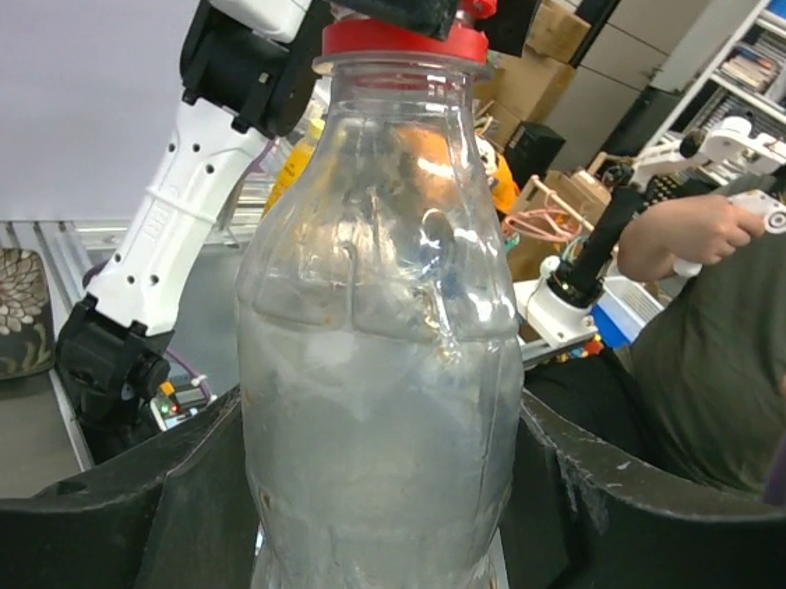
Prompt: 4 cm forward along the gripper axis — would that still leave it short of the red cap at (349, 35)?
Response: no

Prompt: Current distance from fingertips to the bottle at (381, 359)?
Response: 6.1 cm

